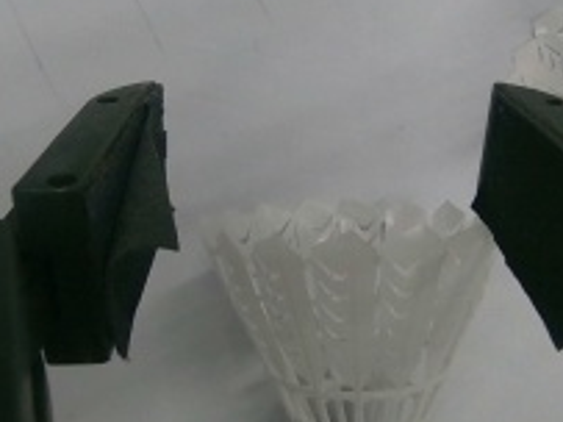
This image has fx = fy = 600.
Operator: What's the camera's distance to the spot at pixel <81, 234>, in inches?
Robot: 3.0 in.
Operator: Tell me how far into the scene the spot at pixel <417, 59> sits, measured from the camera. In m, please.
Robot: 0.171 m.
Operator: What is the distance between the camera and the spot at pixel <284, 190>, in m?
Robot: 0.159 m.
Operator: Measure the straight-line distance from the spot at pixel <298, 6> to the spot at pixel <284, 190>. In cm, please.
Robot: 5.4 cm.
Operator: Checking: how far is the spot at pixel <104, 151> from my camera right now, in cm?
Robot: 8.3 cm.
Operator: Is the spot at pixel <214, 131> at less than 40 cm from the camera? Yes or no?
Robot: Yes.
